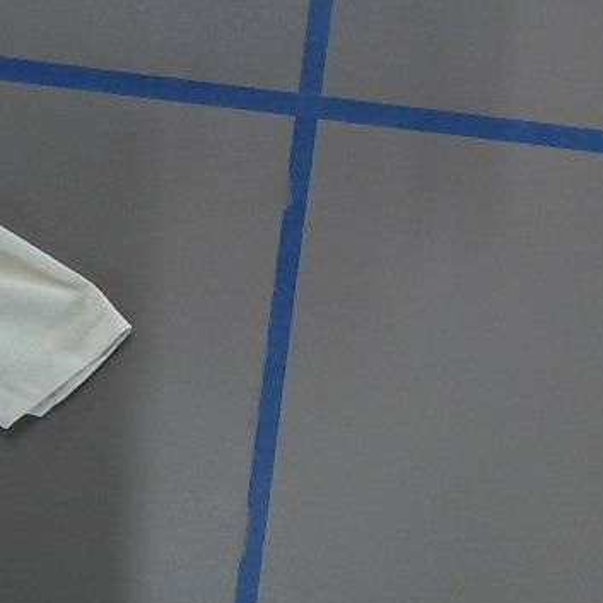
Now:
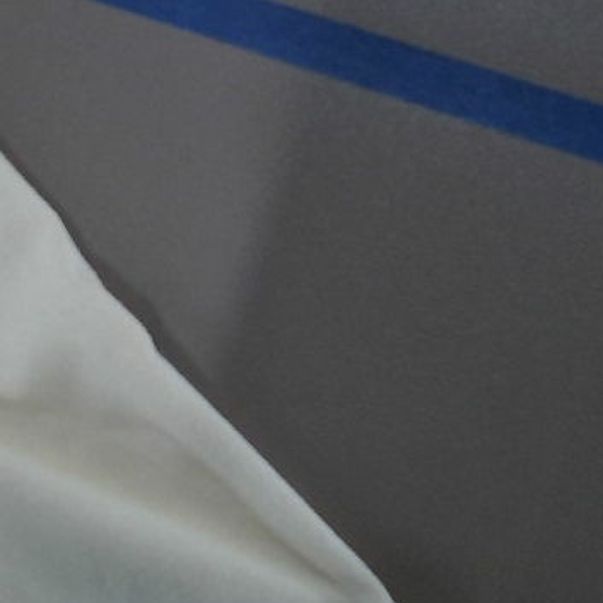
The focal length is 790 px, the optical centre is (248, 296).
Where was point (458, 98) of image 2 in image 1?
[80, 82]
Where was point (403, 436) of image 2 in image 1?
[89, 226]
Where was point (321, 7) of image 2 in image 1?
[16, 55]
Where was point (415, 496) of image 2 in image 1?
[99, 249]
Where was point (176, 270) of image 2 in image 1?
out of view
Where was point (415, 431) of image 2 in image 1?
[93, 223]
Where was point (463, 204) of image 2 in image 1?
[92, 125]
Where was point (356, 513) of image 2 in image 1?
[76, 262]
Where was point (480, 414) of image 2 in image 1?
[118, 210]
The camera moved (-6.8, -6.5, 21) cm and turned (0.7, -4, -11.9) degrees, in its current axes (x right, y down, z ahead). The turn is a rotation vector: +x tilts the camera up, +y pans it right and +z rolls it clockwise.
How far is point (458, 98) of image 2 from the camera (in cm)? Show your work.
In image 1: (80, 82)
Lens distortion: small
With the camera's turn undone = (80, 82) rotated by (-0.7, 4, 11.9) degrees = (183, 70)
Disparity in x = 183 - 458 = -275 px
Pixels from centre = 183 - 248 = -65 px
Depth = (focal length · move right - pixels from centre · move ahead) / disparity = (790 · (-6.8) - (-65) · 21) / (-275) = (-5372 - (-1365)) / (-275) = -4007 / (-275) = 14.6 cm
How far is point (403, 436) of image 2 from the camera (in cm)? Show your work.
In image 1: (89, 226)
Lens distortion: small
With the camera's turn undone = (89, 226) rotated by (-0.7, 4, 11.9) degrees = (162, 211)
Disparity in x = 162 - 403 = -241 px
Pixels from centre = 162 - 248 = -86 px
Depth = (focal length · move right - pixels from centre · move ahead) / disparity = (790 · (-6.8) - (-86) · 21) / (-241) = (-5372 - (-1806)) / (-241) = -3566 / (-241) = 14.8 cm
